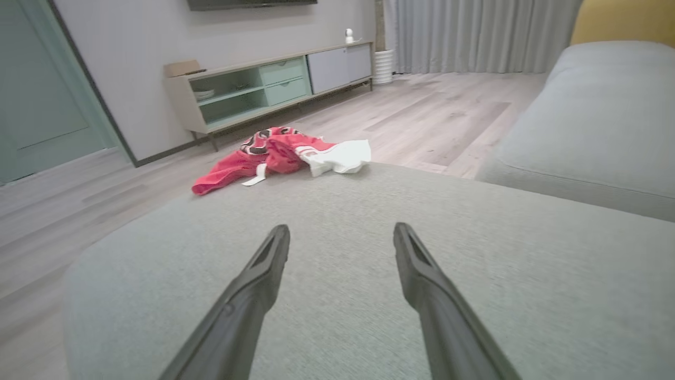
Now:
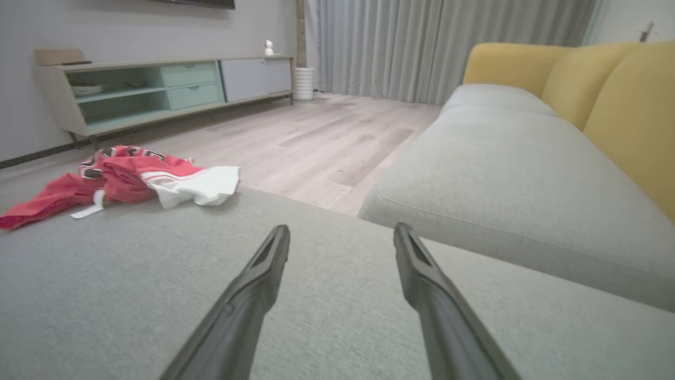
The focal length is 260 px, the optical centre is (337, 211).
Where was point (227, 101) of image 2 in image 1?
[313, 93]
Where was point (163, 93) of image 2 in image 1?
[262, 91]
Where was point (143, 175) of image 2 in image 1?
[297, 149]
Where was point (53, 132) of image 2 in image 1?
[180, 132]
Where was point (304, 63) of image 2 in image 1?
[383, 46]
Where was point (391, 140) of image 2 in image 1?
[484, 116]
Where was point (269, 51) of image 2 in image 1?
[349, 40]
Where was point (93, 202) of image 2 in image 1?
[255, 174]
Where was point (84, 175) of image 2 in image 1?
[250, 152]
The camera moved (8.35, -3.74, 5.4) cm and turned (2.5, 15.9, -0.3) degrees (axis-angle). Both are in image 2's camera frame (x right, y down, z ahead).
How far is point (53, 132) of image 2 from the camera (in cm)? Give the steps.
Match in image 1: (180, 132)
Lens distortion: too large to triangulate
Estimated depth ~ 152.9 cm
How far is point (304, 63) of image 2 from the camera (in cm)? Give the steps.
Match in image 1: (383, 46)
Lens distortion: small
Corrected for the turn = (383, 46) rotated by (-2.5, -15.9, 0.3) degrees = (311, 63)
Shift in x = 311 - 304 = 7 px, too small to triangulate
Estimated depth ~ 308.7 cm
